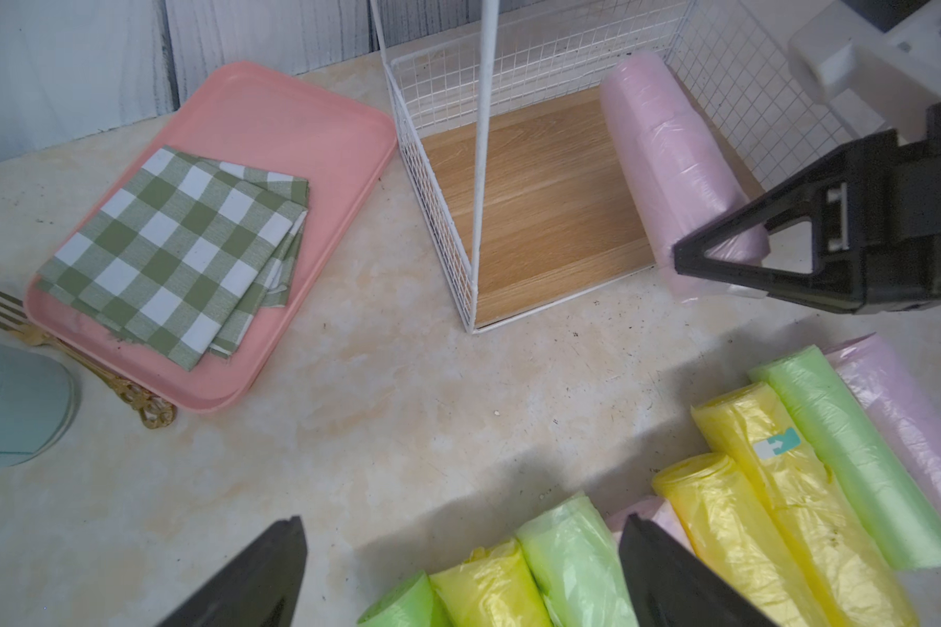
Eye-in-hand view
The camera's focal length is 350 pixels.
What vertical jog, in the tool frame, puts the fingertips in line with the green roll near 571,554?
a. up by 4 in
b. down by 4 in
b

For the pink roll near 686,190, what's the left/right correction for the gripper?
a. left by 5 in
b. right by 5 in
b

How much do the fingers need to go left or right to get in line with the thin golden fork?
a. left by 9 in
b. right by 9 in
a

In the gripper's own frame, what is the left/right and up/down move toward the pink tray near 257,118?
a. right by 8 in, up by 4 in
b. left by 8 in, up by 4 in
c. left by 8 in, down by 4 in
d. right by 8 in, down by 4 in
b

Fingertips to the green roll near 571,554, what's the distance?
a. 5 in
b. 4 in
a

